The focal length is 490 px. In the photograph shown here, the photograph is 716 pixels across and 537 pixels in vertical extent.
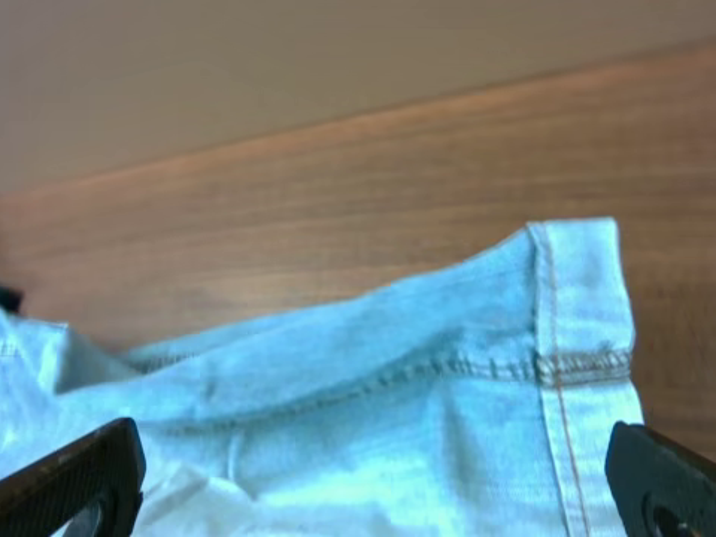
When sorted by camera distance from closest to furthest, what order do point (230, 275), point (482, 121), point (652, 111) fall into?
point (652, 111), point (482, 121), point (230, 275)

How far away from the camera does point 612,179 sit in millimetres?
263

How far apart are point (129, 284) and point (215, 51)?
203 millimetres

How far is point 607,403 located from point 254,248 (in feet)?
0.852

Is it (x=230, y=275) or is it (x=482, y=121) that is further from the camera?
(x=230, y=275)

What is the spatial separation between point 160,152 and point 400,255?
0.300m

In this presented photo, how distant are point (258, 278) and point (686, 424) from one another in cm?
26.9

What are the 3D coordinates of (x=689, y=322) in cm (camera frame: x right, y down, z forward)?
(15.3, 2.5, 21.3)

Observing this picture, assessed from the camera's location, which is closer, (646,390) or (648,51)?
(646,390)

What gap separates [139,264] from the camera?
42.6 cm

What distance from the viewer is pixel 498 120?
12.57 inches

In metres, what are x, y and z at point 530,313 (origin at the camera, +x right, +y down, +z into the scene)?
(0.083, 0.022, 0.229)

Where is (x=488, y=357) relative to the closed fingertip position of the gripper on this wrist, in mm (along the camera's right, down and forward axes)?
(58, 9, 137)

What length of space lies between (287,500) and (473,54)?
0.963 ft

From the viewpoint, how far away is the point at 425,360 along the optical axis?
24.5 centimetres

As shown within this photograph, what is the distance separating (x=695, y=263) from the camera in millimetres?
223

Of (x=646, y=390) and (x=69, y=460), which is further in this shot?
(x=646, y=390)

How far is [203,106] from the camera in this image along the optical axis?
16.18 inches

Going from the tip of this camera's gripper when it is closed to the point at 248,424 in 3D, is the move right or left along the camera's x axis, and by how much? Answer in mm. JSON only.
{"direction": "left", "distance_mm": 65}

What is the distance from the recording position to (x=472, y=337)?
9.38 inches

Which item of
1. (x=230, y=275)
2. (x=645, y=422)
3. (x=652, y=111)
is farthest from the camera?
(x=230, y=275)

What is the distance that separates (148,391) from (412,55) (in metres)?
0.270

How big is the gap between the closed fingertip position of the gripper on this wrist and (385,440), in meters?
0.158

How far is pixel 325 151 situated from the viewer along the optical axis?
0.384m

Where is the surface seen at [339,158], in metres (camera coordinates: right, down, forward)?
(-0.014, -0.084, 0.374)

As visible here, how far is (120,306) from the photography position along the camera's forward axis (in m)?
0.409

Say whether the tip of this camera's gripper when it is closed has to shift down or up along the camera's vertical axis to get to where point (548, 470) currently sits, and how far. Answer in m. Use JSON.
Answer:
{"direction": "down", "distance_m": 0.054}
